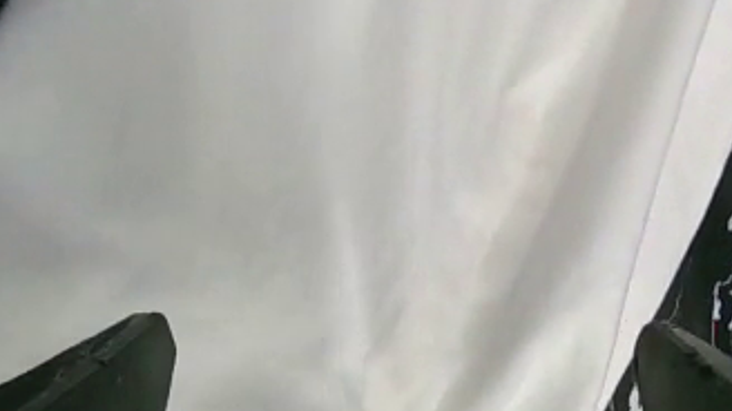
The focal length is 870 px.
fingertips to the white cloth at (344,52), forward component along the tool axis only? Round it. Spell it out.
Answer: Nine centimetres.
Need to know: does aligning with the white cloth require a leftward move of the jaws? Write 1 for yes and 0 for no.
Answer: 1
